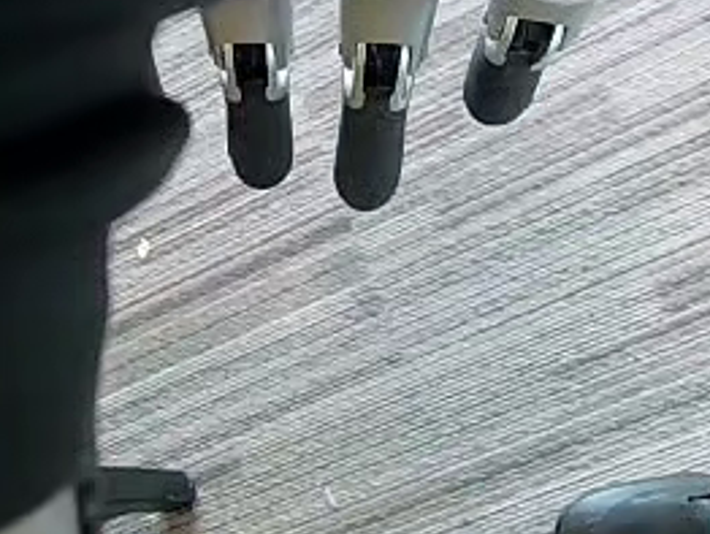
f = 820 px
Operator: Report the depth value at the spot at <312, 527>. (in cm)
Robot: About 56.2 cm
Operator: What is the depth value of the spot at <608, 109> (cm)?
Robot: About 56.1 cm
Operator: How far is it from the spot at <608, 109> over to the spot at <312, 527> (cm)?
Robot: About 34.7 cm
